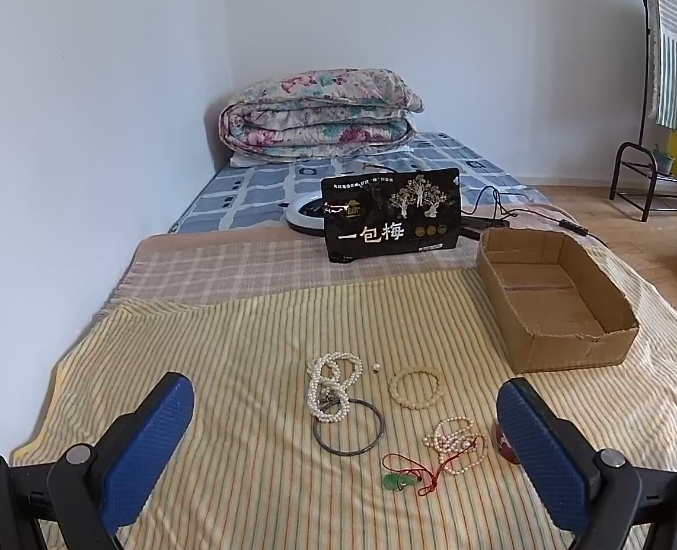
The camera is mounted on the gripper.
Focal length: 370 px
<question>The empty cardboard box at (553, 297) closer than 30 centimeters to the lens?</question>
<answer>no</answer>
<question>Roughly how much farther back than the yellow striped cloth at (233, 351) is the folded floral quilt at (316, 117)?</question>
<answer>77.4 centimeters</answer>
<question>Looking at this photo, is the green pendant at (402, 478) farther from the camera than the surface at (350, 406)?</question>
<answer>no</answer>
<question>What distance is the black snack bag at (393, 223) from the camera at?</question>
<answer>59.6 centimeters</answer>
